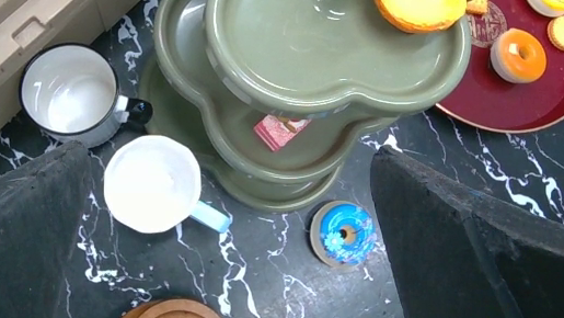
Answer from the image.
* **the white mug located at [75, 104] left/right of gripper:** Left.
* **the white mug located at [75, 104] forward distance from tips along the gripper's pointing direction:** 19.1 cm.
